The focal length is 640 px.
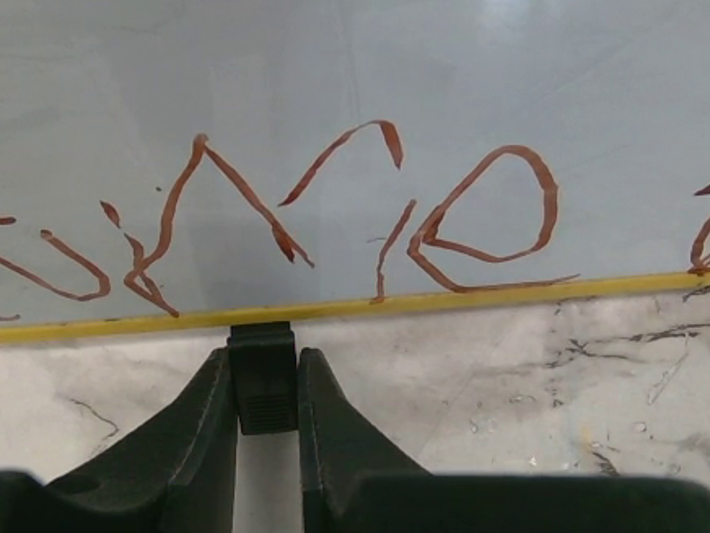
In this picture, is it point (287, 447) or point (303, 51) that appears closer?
point (303, 51)

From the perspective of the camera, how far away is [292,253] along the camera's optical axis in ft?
0.363

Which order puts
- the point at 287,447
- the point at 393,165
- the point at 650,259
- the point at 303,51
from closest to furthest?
the point at 303,51
the point at 393,165
the point at 650,259
the point at 287,447

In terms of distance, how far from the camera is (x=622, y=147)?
91 millimetres

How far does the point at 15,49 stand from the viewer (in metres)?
0.068

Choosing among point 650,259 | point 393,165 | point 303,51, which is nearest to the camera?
point 303,51

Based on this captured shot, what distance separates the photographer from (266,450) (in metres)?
0.154

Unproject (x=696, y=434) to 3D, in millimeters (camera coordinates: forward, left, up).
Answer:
(163, -84, -41)

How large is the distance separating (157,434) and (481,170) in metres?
0.061

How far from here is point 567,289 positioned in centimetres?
13.3

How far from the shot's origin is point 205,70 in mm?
72

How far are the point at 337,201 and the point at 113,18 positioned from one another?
4.3cm

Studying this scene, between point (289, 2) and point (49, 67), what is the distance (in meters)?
0.029

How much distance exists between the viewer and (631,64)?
3.03 inches

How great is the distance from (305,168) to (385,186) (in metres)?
0.013

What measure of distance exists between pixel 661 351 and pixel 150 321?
0.406 ft

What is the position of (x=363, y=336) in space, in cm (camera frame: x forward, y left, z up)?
(15.8, -0.2, -1.7)

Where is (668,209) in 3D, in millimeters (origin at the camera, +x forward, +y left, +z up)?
(106, -50, 9)

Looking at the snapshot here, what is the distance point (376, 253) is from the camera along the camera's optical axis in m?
0.113

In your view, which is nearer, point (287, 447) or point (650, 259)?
point (650, 259)

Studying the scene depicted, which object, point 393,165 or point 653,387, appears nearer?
point 393,165

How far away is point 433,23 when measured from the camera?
6.9 cm

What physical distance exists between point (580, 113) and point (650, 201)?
0.028 m
